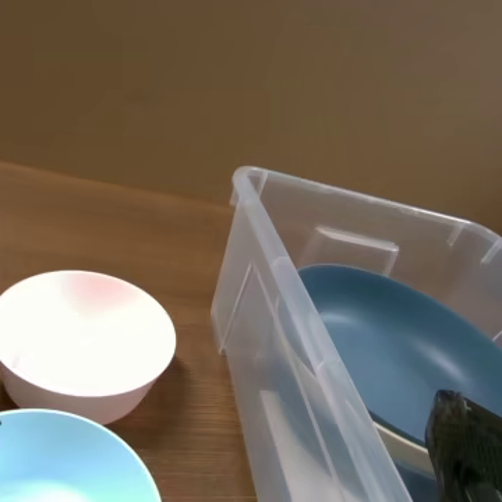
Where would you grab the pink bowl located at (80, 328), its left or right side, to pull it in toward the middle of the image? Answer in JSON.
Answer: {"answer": "right"}
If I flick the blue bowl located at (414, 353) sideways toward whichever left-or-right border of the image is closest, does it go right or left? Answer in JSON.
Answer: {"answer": "right"}
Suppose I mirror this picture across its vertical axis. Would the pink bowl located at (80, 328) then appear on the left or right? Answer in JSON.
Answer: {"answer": "right"}
